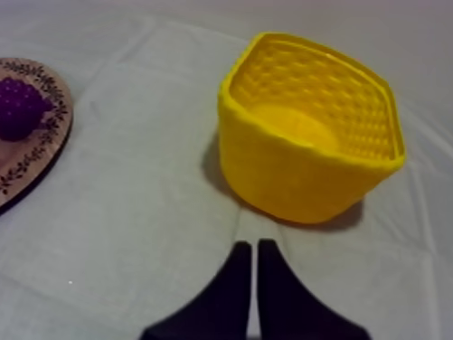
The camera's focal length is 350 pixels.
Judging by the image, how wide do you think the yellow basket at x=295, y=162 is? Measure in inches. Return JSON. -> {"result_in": 6.2}
